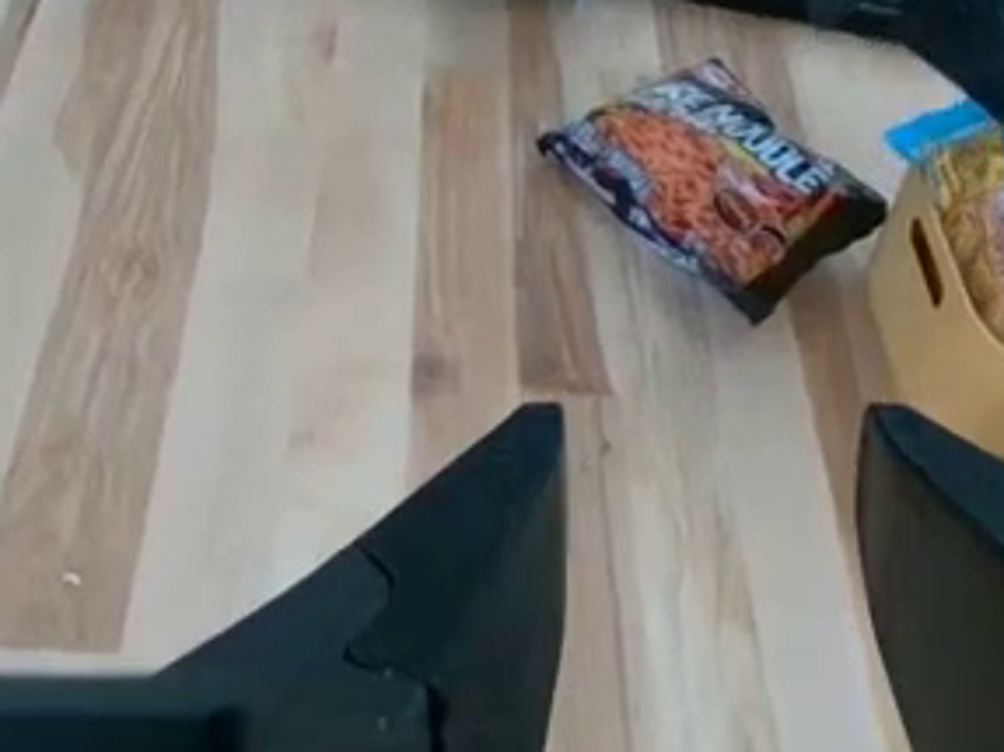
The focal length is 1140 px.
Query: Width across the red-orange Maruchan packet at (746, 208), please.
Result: roughly 11.9 cm
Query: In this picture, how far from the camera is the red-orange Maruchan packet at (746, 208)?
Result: roughly 50.7 cm
